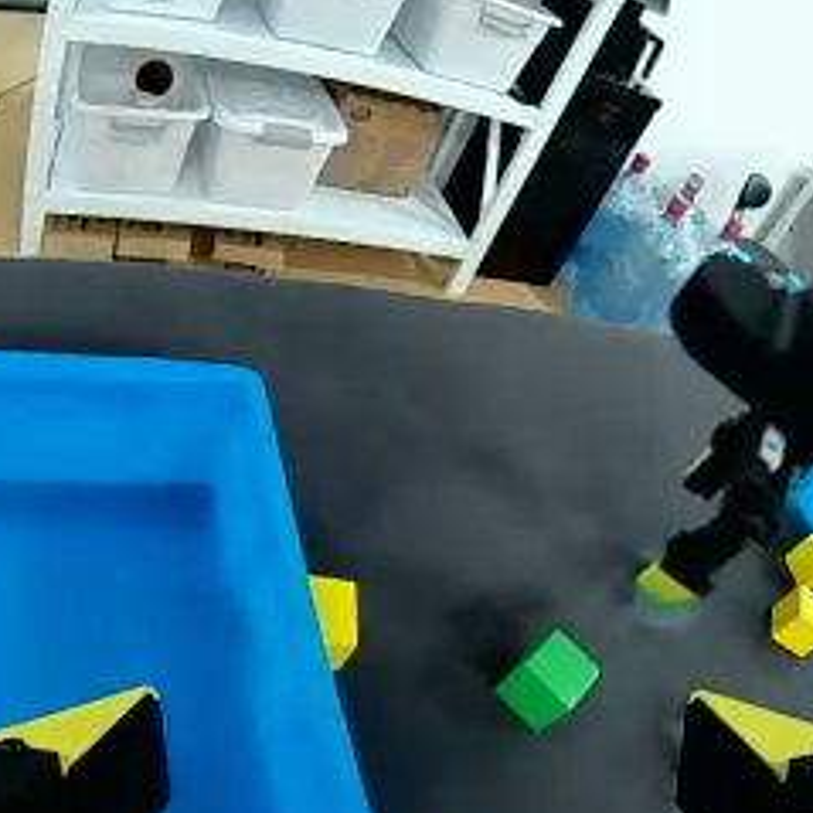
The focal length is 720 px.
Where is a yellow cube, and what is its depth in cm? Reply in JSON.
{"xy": [801, 614], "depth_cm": 40.3}
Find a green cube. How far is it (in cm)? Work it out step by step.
Location: (549, 682)
Edges: (517, 715), (582, 650)
Apparent size = √((582 − 517)² + (715 − 650)²) = 92 px
Physical size ≈ 4.2 cm
Depth = focal length × physical size ÷ apparent size = 720 × 4.2 ÷ 92 = 32.9 cm
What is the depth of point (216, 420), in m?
0.298
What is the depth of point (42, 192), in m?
1.319
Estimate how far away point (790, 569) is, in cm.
47.4
